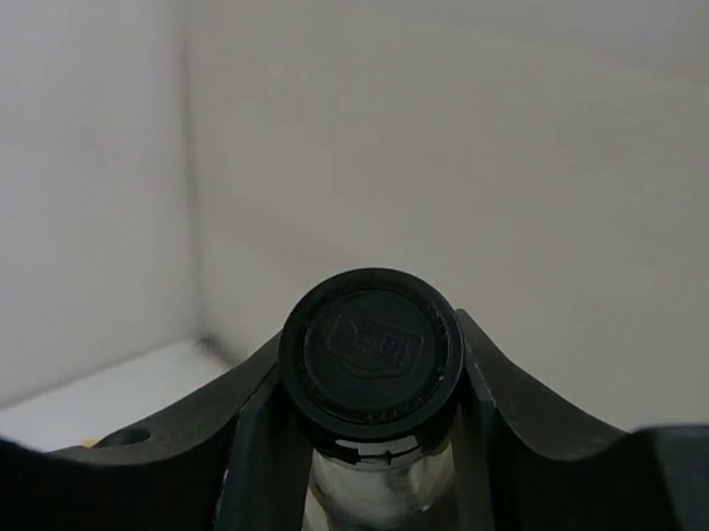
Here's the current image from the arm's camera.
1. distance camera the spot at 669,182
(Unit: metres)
0.402
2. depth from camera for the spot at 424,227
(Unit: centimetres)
59.6
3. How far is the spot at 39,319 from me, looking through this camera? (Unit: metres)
0.817
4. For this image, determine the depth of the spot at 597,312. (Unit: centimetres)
47.5
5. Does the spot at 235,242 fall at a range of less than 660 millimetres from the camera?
No.
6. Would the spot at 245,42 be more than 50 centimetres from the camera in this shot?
Yes.
